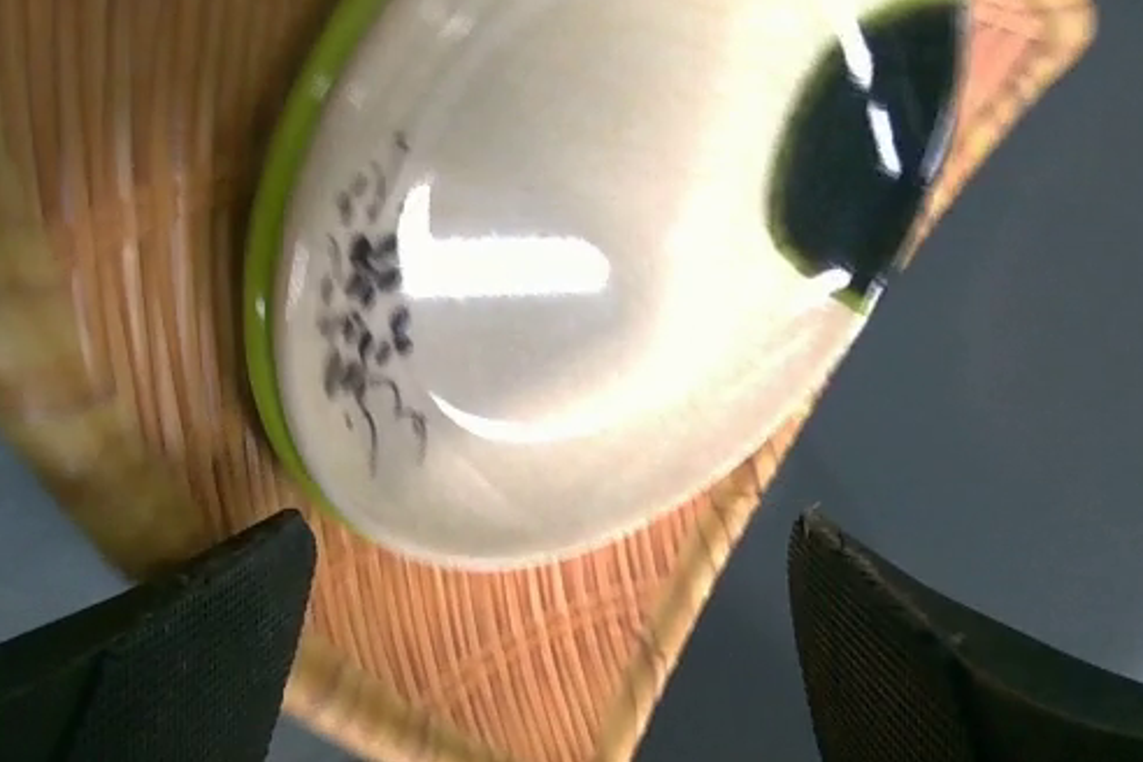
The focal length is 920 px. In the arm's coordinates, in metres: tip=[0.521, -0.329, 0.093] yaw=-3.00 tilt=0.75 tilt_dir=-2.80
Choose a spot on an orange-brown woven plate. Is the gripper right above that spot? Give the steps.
Orange-brown woven plate: at (77, 31)
Spot straight below the gripper: (452, 439)
Offset right in the picture: about -0.034 m
Offset up in the picture: about 0.078 m
Picture right, in the arm's axes = (cos(yaw), sin(yaw)) = (cos(-3.00), sin(-3.00)) = (-0.990, -0.141)
Picture up, in the arm's axes = (-sin(yaw), cos(yaw)) = (0.141, -0.990)
Move = offset right * picture right + offset up * picture up = -0.034 * (-0.990, -0.141) + 0.078 * (0.141, -0.990) = (0.045, -0.072) m
New position = tip + move = (0.521, -0.329) + (0.045, -0.072) = (0.566, -0.401) m
Length of the move = sqrt(0.045^2 + (-0.072)^2) = 0.085 m
Lined up (within 0.02 m)? 0.085 >= 0.02, so no
